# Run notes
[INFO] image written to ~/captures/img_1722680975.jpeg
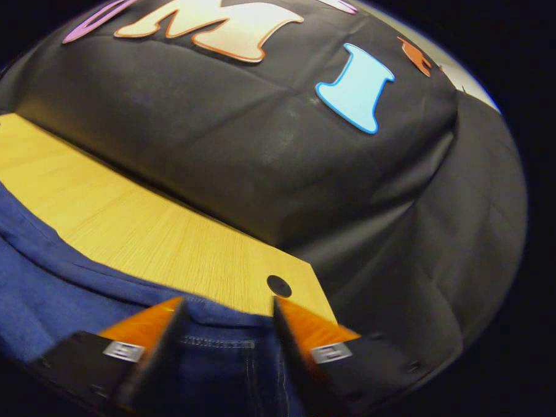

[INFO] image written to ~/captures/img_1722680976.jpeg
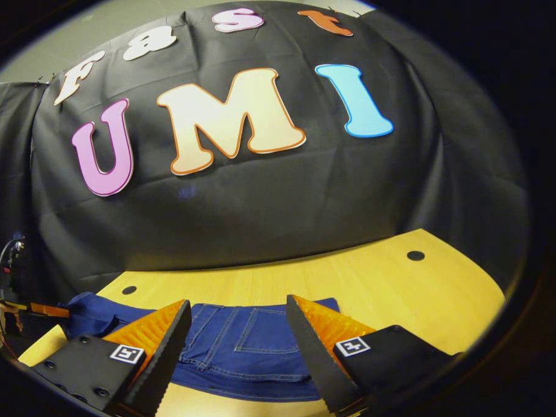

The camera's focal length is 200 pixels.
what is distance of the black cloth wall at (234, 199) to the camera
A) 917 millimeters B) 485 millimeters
B)
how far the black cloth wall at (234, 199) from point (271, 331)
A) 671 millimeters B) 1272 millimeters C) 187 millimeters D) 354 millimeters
D)
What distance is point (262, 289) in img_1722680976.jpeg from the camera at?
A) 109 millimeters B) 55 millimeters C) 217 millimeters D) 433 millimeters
D)
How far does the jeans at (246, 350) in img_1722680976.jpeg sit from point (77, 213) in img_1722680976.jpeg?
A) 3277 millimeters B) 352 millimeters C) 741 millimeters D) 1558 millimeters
C)
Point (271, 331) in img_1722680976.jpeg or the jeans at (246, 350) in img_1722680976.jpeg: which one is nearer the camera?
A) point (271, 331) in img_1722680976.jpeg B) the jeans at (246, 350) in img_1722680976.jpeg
B)
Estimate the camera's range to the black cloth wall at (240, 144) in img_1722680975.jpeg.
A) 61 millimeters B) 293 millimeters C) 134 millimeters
B)
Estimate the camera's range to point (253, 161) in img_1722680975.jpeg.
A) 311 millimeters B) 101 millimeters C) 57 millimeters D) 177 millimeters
A)
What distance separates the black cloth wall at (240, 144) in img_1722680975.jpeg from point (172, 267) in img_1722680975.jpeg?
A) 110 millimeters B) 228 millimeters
B)
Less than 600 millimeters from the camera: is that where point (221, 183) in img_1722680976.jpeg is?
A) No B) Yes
B)
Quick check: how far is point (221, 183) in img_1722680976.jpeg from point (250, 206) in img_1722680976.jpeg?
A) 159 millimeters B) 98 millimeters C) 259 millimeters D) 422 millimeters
B)
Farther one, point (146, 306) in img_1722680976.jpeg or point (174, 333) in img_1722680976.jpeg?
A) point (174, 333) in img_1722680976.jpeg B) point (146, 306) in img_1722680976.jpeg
B)
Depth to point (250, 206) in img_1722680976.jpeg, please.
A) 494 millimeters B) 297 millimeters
A)
